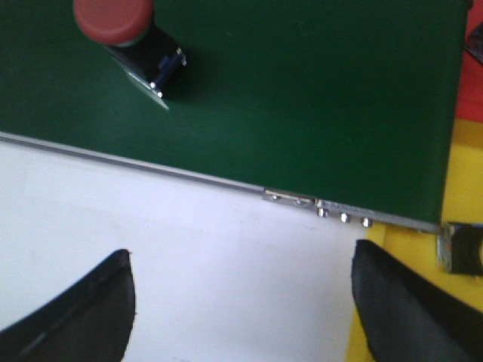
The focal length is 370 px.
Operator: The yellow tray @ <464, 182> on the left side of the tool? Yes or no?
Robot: no
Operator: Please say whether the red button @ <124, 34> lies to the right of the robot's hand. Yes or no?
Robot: no
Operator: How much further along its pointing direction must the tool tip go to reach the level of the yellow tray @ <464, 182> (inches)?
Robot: 7.1
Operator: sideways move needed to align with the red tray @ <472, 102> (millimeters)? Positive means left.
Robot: -187
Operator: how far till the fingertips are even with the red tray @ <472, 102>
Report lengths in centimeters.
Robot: 21.2
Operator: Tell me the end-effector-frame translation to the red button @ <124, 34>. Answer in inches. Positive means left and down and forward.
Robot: [2.3, -2.7, 3.6]
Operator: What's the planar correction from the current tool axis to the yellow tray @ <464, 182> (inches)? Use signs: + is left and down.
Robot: [-6.9, 1.6]
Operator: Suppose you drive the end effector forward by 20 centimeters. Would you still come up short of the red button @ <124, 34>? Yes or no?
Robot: no
